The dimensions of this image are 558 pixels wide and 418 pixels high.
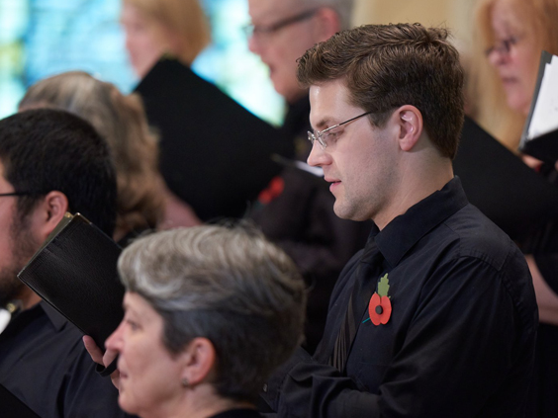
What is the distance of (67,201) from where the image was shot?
468 centimetres

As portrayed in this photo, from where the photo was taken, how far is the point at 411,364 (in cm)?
306

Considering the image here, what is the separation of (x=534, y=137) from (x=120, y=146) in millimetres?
2232

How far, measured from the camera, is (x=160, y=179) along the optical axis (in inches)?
275

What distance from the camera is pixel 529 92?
17.4 feet

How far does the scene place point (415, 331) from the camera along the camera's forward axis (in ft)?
10.3

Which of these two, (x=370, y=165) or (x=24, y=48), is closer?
(x=370, y=165)

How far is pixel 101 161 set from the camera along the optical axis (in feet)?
15.7

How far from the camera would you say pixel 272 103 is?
609 inches

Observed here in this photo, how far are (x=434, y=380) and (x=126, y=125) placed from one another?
318 centimetres

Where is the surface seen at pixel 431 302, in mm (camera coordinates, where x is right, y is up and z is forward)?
(284, -175, 3167)

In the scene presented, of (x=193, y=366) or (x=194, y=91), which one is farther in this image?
(x=194, y=91)

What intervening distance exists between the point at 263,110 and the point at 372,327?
39.6 ft

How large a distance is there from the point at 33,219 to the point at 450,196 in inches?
62.1

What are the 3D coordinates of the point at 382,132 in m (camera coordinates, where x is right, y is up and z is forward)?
(0.21, 0.15, 3.42)

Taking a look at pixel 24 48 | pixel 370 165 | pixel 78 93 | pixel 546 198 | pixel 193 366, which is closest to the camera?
pixel 193 366

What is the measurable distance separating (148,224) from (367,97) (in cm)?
253

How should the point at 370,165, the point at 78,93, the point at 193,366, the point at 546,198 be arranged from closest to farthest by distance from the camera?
the point at 193,366
the point at 370,165
the point at 546,198
the point at 78,93

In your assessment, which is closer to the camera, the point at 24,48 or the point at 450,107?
the point at 450,107

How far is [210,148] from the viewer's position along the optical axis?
6.48 m

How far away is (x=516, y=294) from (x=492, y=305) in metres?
0.11

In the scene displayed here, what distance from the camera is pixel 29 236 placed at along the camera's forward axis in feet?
15.2

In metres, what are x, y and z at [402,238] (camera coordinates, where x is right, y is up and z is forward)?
(0.25, -0.06, 3.43)
